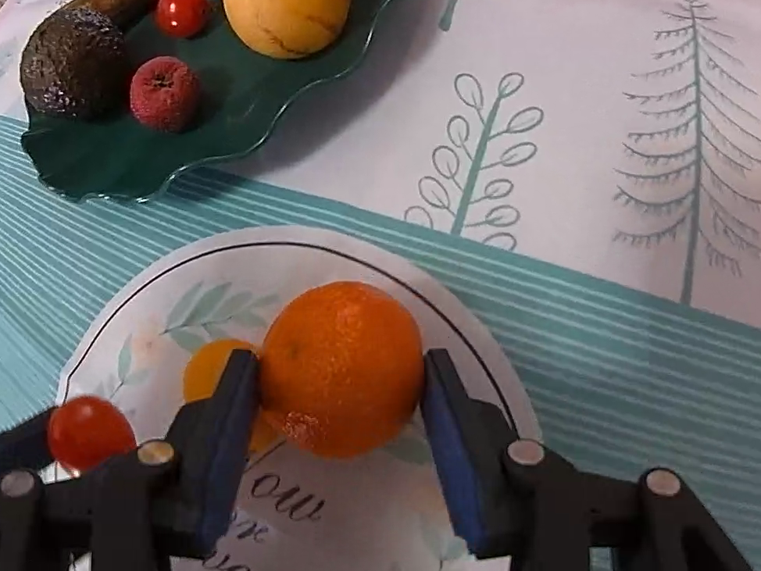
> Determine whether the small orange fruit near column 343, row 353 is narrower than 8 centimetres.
yes
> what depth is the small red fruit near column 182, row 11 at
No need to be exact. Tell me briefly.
Somewhere near 21 centimetres.
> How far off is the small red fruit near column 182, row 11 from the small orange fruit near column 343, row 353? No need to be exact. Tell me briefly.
Looks like 19 centimetres.
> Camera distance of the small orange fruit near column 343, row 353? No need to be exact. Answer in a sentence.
It's about 11 centimetres away.
